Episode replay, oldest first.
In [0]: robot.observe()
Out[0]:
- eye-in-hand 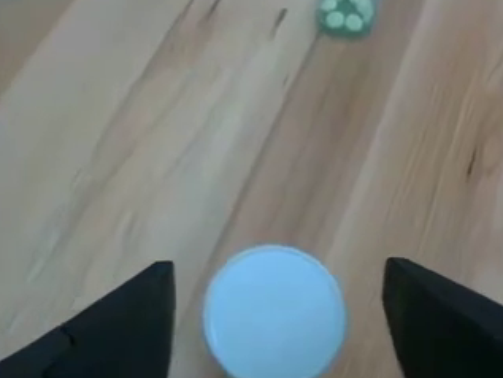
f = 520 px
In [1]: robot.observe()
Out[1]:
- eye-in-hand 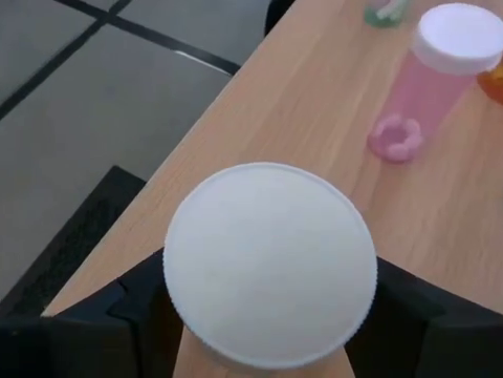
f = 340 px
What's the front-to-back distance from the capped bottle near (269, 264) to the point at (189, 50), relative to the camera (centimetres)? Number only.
155
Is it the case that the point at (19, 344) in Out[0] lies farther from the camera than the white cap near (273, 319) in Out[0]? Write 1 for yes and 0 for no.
1
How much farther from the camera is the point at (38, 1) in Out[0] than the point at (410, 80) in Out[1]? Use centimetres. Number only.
8
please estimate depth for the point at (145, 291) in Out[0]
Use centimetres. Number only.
9
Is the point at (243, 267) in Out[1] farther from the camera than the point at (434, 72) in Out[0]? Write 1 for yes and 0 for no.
0
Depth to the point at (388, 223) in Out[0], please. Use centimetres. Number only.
17
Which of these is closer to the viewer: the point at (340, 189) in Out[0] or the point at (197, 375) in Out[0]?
point at (197, 375) in Out[0]
